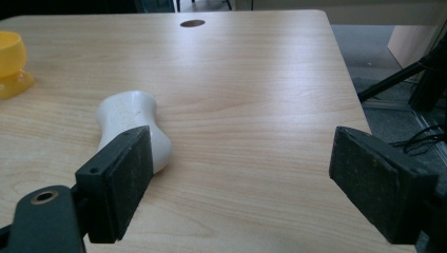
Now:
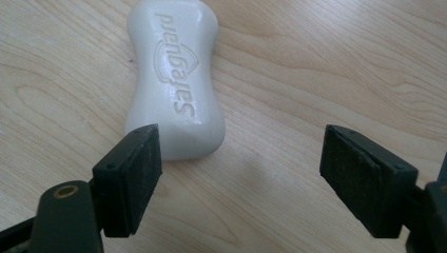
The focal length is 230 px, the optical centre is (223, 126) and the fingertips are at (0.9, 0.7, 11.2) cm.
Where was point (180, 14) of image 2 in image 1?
[126, 96]
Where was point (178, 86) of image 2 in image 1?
[129, 124]
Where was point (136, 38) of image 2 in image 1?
[99, 116]
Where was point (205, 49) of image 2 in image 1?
[145, 106]
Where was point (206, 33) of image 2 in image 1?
[144, 100]
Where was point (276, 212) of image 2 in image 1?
[243, 196]
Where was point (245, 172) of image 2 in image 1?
[204, 178]
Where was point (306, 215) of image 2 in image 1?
[272, 190]
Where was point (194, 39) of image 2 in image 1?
[136, 103]
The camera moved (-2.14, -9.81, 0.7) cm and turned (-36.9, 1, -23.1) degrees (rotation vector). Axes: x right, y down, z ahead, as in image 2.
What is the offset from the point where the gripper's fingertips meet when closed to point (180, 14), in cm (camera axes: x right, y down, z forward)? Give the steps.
In image 1: (126, 96)
Lens distortion: small
With the camera's turn undone = (126, 96) rotated by (36.9, -1, 23.1) degrees = (143, -161)
Parallax in y = -161 - 14 = -175 px
Pixels from centre = -161 - 126 = -287 px
Depth = (focal length * move down - pixels from centre * move ahead) / parallax = (230 * (-9.81) - (-287) * 0.7) / (-175) = (-2256.3 - (-200.9)) / (-175) = -2055.4 / (-175) = 11.7 cm
Right of the camera = (x - centre x) * depth / focal length = (180 - 223) * 11.7 / 230 = -2.2 cm
Down from the camera = (y - centre y) * depth / focal length = (14 - 126) * 11.7 / 230 = -5.7 cm
From the fingertips = (right, down, depth) - fingertips = (-2.2, -5.7, 11.7) - (0.9, 0.7, 11.2) = (-3.1, -6.4, 0.5) cm
Between the fingers? no
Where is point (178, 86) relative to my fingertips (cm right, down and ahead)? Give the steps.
In image 1: (129, 124)
Lens distortion: small
With the camera's turn undone = (129, 124) rotated by (36.9, -1, 23.1) degrees = (140, -104)
Parallax in y = -104 - 86 = -190 px
Pixels from centre = -104 - 126 = -230 px
Depth = (focal length * move down - pixels from centre * move ahead) / parallax = (230 * (-9.81) - (-230) * 0.7) / (-190) = (-2256.3 - (-161)) / (-190) = -2095.3 / (-190) = 11.0 cm
Right of the camera = (x - centre x) * depth / focal length = (178 - 223) * 11.0 / 230 = -2.2 cm
Down from the camera = (y - centre y) * depth / focal length = (86 - 126) * 11.0 / 230 = -1.9 cm
From the fingertips = (right, down, depth) - fingertips = (-2.2, -1.9, 11.0) - (0.9, 0.7, 11.2) = (-3.1, -2.6, -0.2) cm
Between the fingers? no
